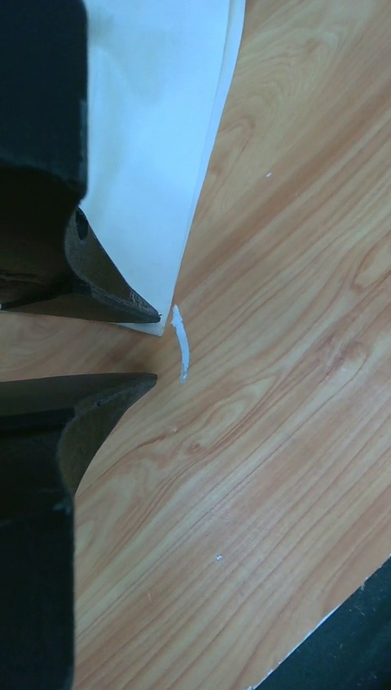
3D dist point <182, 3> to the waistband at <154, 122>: 7 cm
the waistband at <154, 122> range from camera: 18 cm
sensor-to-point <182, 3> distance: 19 cm
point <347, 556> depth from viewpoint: 12 cm
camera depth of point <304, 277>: 15 cm
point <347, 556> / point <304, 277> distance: 11 cm
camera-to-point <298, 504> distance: 13 cm
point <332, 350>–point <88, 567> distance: 13 cm
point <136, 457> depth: 15 cm
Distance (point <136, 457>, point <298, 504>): 7 cm
